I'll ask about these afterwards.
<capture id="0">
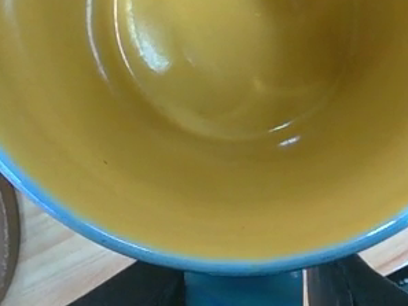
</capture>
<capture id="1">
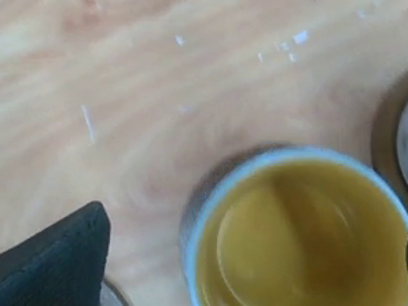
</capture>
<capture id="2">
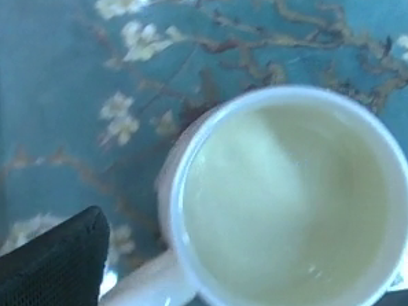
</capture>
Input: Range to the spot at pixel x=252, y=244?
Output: I'd estimate 29.0 cm.
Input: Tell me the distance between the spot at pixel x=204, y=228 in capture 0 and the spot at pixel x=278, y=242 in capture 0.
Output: Somewhere around 1.1 cm.
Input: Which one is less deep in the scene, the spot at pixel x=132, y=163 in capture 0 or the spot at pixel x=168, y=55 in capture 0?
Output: The spot at pixel x=132, y=163 in capture 0, it seems.
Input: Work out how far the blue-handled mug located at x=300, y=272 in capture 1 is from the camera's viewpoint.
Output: Its depth is about 32.0 cm.
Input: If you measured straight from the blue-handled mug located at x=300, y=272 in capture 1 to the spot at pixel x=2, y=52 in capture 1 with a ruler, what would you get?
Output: 21.0 cm
